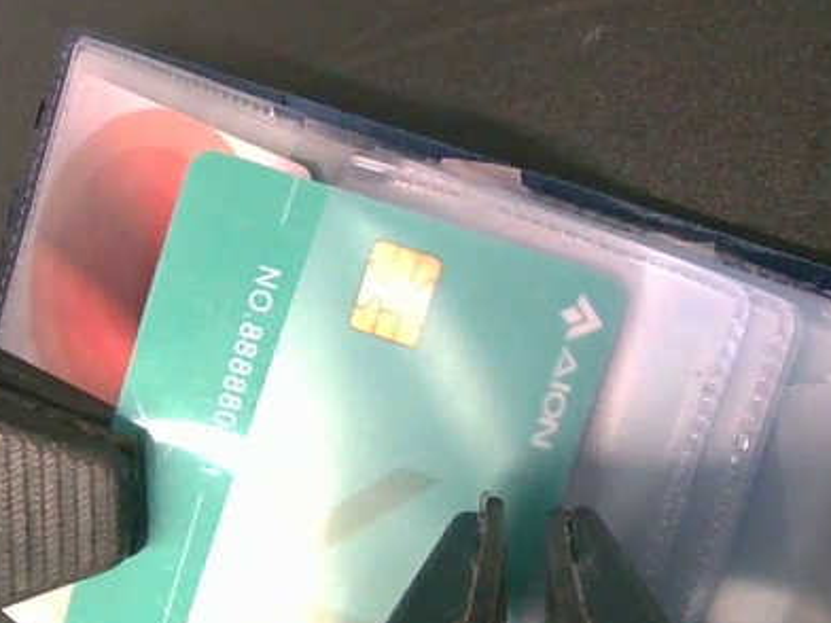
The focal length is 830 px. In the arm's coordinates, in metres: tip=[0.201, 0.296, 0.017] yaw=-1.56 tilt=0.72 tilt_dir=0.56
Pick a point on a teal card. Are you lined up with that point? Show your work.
Teal card: pixel (357, 365)
Going straight down, the gripper lands at: (526, 556)
Gap right in the image ≈ -0.017 m
Gap up in the image ≈ 0.021 m
Image right, in the arm's axes = (cos(yaw), sin(yaw)) = (cos(-1.56), sin(-1.56)) = (0.011, -1.000)
Image up, in the arm's axes = (-sin(yaw), cos(yaw)) = (1.000, 0.011)
Move = gap right × image right + gap up × image up = -0.017 × (0.011, -1.000) + 0.021 × (1.000, 0.011) = (0.021, 0.017) m
Target = tip + move = (0.201, 0.296) + (0.021, 0.017) = (0.222, 0.313) m
Distance to move = √(0.021² + 0.017²) = 0.027 m
Lined up (within 0.02 m)? 0.027 ≥ 0.02, so no
